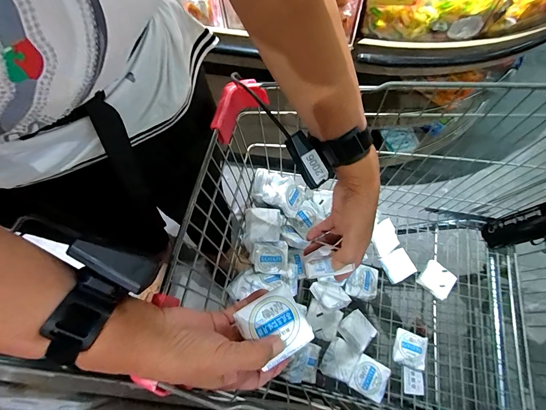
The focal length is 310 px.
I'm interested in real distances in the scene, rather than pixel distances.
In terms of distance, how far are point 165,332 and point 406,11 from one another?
2.454 ft

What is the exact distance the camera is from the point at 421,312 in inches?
25.28

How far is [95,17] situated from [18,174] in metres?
0.220

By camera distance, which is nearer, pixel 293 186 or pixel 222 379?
pixel 222 379

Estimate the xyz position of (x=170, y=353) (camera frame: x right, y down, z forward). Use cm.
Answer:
(-8.4, 12.5, 27.3)

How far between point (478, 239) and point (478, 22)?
0.492m

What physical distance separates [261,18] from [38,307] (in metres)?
0.305

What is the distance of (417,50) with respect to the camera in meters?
0.712

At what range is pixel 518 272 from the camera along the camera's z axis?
0.653 metres

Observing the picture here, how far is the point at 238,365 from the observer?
28.2 centimetres

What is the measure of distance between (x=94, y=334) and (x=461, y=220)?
773 mm

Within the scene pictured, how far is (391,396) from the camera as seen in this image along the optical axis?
0.579m

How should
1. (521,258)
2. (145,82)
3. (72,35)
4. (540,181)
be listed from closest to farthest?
(72,35) < (145,82) < (540,181) < (521,258)

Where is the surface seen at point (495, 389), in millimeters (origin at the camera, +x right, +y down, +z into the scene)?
(460, 379, 607)

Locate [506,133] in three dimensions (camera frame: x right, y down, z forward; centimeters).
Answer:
(41.5, -12.6, 52.1)

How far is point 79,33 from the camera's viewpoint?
0.613ft

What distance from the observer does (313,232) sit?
1.615 feet

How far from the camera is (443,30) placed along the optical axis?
2.244 ft

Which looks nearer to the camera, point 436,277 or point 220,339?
point 220,339

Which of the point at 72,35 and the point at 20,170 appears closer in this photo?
the point at 72,35

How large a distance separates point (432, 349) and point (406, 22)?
699 millimetres

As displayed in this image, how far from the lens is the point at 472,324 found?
64.2 centimetres

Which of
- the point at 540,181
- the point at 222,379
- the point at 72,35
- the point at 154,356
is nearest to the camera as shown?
the point at 72,35
